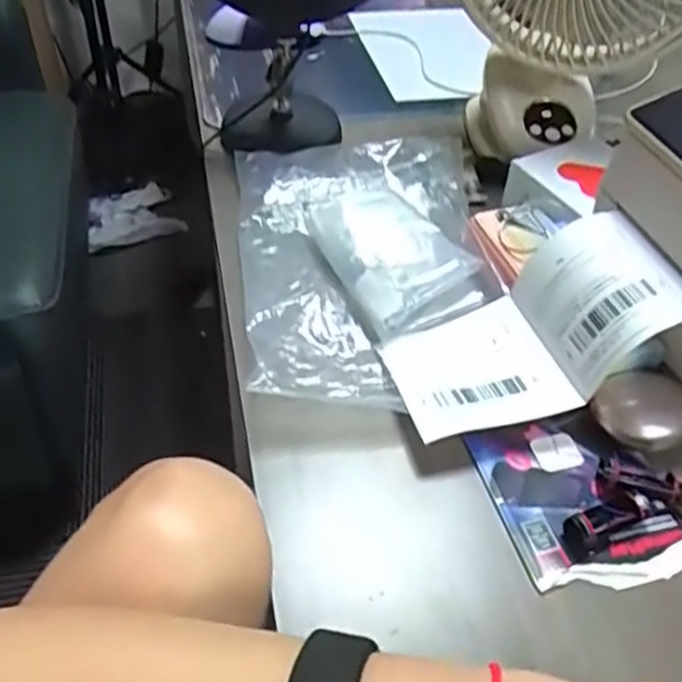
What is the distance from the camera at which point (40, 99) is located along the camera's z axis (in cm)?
118.8

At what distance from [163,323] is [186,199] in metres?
0.409

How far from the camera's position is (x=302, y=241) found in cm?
55.9

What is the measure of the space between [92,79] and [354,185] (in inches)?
64.39

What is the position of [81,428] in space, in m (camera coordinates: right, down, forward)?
(-0.408, 0.137, 1.142)

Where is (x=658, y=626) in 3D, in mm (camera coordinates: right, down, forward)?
(161, 145, 369)

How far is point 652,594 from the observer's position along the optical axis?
379 millimetres

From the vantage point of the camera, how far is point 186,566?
0.327 meters

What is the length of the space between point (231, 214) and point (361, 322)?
159 mm

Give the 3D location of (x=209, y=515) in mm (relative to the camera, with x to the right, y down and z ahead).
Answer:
(-63, 84, 349)

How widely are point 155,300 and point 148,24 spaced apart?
803mm

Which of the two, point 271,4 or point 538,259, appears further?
point 271,4

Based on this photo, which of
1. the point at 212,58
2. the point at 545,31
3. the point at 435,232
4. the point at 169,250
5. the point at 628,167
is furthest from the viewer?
the point at 169,250

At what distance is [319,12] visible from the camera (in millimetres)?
573

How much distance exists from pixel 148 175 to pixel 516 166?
1.444 m

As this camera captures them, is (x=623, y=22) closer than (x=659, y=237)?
No

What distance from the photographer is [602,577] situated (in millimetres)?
382

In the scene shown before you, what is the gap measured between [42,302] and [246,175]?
0.502 metres

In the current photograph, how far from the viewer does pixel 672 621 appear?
37.1 cm

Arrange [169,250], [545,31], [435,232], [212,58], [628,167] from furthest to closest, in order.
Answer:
[169,250]
[212,58]
[545,31]
[435,232]
[628,167]

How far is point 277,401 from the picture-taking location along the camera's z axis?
1.435 feet

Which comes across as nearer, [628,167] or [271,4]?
[628,167]

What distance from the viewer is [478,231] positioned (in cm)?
53.8
